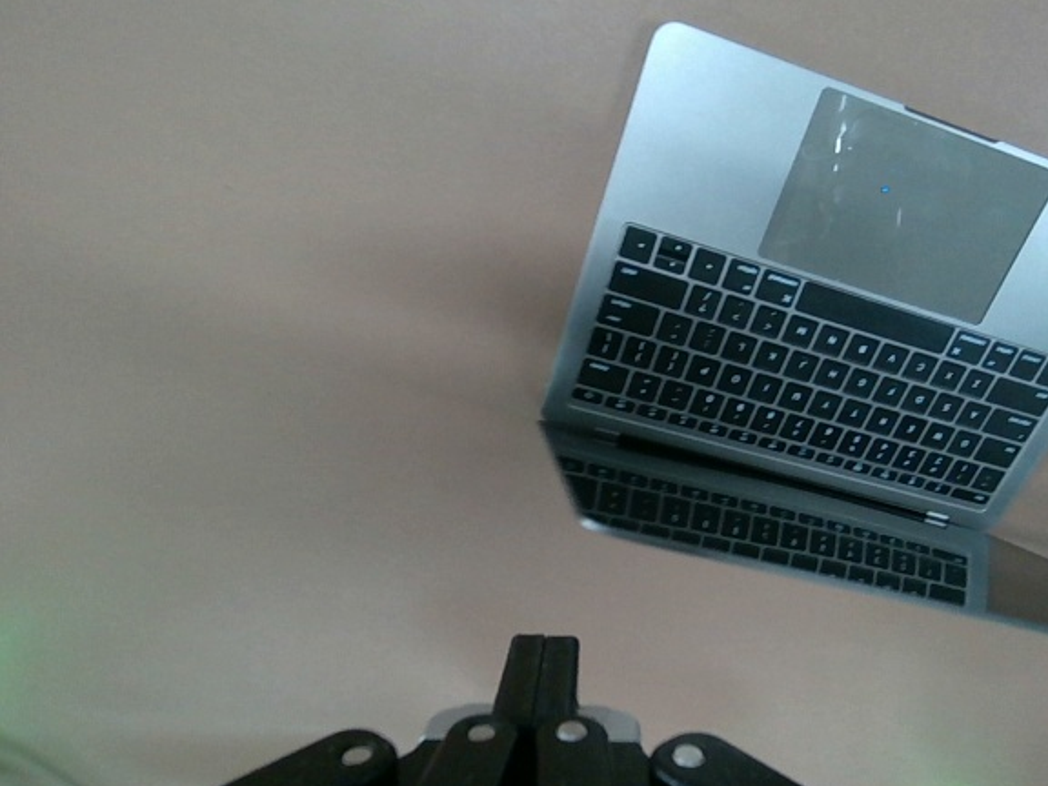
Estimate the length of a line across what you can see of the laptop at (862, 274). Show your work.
Physical size ≈ 23.2 cm
Edge pixels: (758, 562), (922, 113)
Size in the image = √((922 − 758)² + (562 − 113)²) = 478 px
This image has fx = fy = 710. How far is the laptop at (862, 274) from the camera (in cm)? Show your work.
Distance = focal length × physical size / size in the image = 710 × 23.2 / 478 = 34.5 cm
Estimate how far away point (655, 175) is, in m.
0.343
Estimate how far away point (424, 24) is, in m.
0.315
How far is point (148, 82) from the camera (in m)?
0.318
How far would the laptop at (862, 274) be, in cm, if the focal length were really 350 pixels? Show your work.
Distance = focal length × physical size / size in the image = 350 × 23.2 / 478 = 17.0 cm
